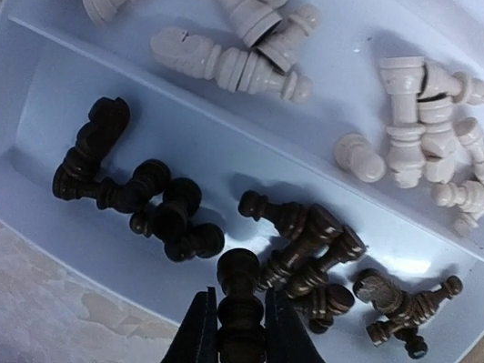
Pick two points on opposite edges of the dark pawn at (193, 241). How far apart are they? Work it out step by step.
Real span ≈ 1.3 cm
Endpoints: (191, 225), (196, 256)
Span in the image = √((196 − 191)² + (256 − 225)²) = 31 px
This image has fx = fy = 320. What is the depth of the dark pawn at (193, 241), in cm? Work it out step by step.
Depth = focal length × real span / span in the image = 320 × 1.3 / 31 = 13.4 cm
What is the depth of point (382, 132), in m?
0.13
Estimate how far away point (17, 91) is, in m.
0.13
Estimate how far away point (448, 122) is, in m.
0.11
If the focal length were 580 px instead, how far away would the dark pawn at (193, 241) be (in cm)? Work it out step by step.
Depth = focal length × real span / span in the image = 580 × 1.3 / 31 = 24.3 cm
